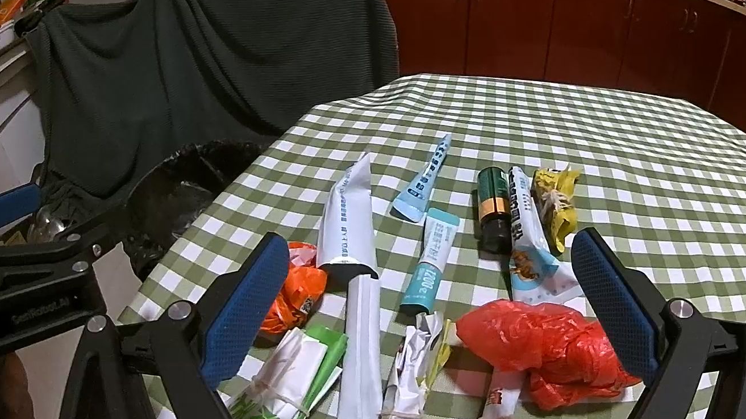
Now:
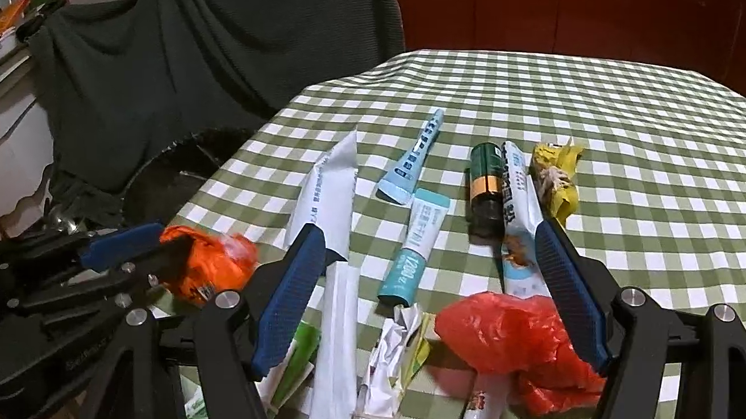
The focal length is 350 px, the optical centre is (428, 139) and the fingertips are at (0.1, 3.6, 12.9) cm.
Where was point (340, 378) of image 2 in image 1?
[367, 381]
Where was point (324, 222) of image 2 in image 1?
[352, 239]
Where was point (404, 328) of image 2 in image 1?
[428, 333]
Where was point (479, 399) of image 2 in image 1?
[497, 395]
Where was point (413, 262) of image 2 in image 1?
[431, 274]
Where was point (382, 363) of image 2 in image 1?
[409, 365]
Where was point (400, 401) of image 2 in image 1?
[425, 399]
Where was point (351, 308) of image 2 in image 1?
[375, 316]
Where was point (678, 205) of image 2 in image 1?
[666, 225]
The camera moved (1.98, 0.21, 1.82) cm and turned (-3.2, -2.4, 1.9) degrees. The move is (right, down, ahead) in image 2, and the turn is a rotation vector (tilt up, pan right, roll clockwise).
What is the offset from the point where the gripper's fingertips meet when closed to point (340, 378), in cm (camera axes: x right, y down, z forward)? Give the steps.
Same point in image 1: (367, 381)
Lens distortion: too large to triangulate
Estimated depth ≈ 12.7 cm
Right of the camera ≈ -4.0 cm
Down from the camera ≈ 10.8 cm
From the fingertips = (right, down, depth) − fingertips = (-4.0, 10.8, 12.7) − (0.1, 3.6, 12.9) = (-4.1, 7.2, -0.2) cm
Would closing now pinch that exact spot? no
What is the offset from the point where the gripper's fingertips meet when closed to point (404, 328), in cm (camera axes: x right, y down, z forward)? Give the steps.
Same point in image 1: (428, 333)
Lens distortion: too large to triangulate
Estimated depth ≈ 13.8 cm
Right of the camera ≈ -1.1 cm
Down from the camera ≈ 8.4 cm
From the fingertips = (right, down, depth) − fingertips = (-1.1, 8.4, 13.8) − (0.1, 3.6, 12.9) = (-1.2, 4.8, 0.9) cm
Would closing now pinch that exact spot? no
